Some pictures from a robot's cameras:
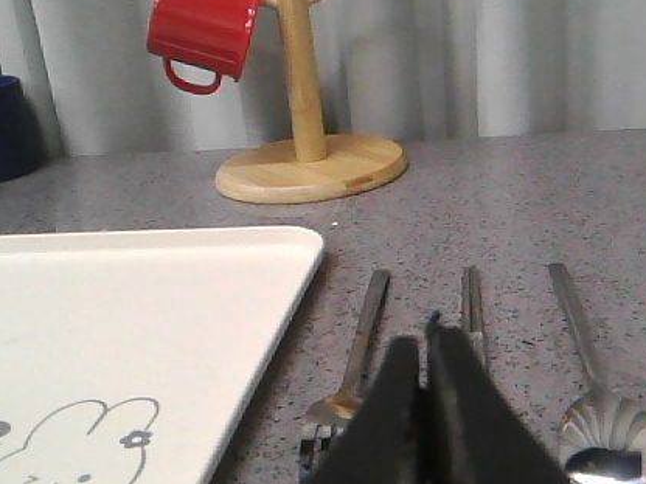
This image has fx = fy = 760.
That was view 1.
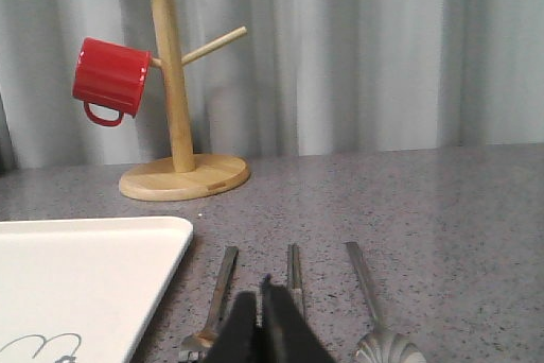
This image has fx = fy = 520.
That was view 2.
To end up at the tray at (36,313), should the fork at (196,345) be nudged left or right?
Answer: Left.
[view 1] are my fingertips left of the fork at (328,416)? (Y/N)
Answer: N.
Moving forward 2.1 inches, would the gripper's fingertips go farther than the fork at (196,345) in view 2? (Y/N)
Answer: N.
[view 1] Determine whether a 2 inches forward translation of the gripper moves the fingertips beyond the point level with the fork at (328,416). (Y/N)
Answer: N.
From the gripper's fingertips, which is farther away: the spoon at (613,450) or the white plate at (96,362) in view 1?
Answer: The white plate.
